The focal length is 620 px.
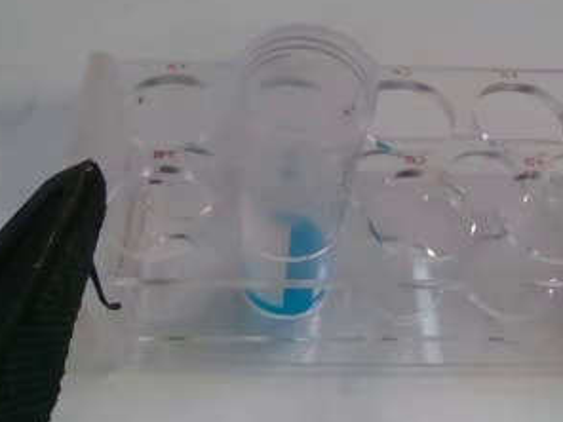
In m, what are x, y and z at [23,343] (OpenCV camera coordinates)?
(-0.034, 0.017, 0.081)

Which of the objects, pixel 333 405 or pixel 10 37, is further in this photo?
pixel 10 37

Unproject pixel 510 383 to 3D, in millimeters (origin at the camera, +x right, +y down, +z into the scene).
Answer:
(80, 60, 215)

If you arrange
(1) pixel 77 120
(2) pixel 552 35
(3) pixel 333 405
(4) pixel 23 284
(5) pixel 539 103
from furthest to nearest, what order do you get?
(2) pixel 552 35
(5) pixel 539 103
(1) pixel 77 120
(3) pixel 333 405
(4) pixel 23 284

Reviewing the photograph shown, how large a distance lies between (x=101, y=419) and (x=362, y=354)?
0.091 m

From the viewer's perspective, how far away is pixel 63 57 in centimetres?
29.1

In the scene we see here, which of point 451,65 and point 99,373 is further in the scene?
point 451,65

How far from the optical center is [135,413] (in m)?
0.205

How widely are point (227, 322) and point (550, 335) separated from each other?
117 millimetres

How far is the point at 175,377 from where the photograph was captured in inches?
8.34

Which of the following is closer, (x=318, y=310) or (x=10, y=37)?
(x=318, y=310)

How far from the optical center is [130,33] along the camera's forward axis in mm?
302

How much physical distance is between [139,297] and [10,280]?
142 millimetres

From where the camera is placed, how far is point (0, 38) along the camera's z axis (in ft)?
0.972

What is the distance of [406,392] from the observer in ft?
0.695

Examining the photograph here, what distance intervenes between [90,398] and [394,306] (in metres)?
0.111

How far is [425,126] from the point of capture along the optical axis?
27.9 centimetres

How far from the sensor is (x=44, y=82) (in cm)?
28.2

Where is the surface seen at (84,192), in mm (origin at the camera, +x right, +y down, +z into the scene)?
(-34, -3, 106)

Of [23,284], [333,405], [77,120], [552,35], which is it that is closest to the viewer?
[23,284]

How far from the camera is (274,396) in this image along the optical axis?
210mm

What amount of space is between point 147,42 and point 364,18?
110 millimetres
